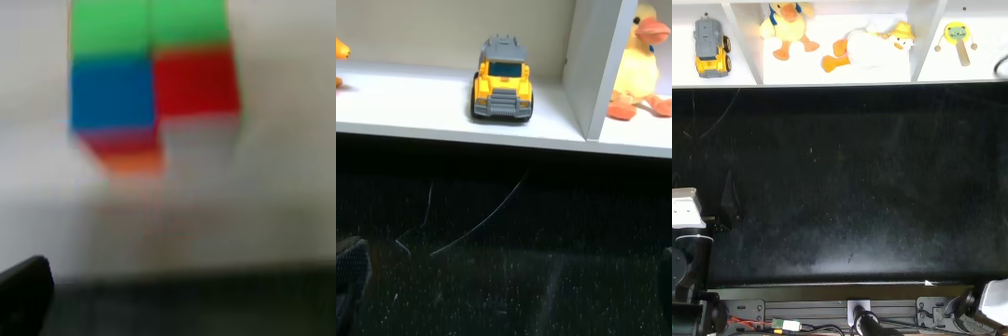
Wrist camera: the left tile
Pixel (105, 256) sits 13.2 cm from the camera.
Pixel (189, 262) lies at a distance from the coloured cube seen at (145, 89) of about 7.5 cm.
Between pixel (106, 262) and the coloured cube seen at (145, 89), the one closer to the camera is the coloured cube seen at (145, 89).
